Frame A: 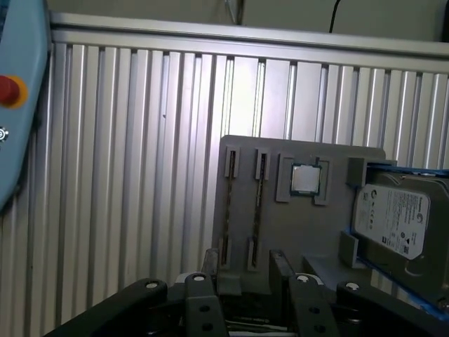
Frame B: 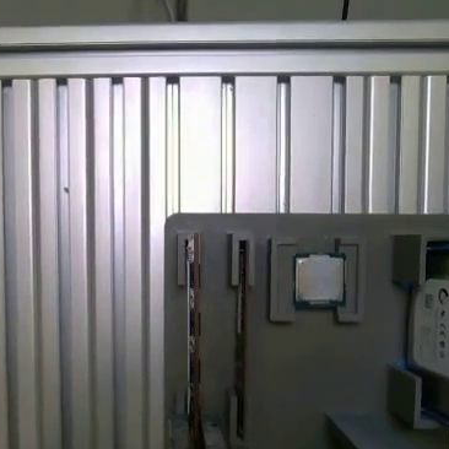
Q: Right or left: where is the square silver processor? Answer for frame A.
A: right
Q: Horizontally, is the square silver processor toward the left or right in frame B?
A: right
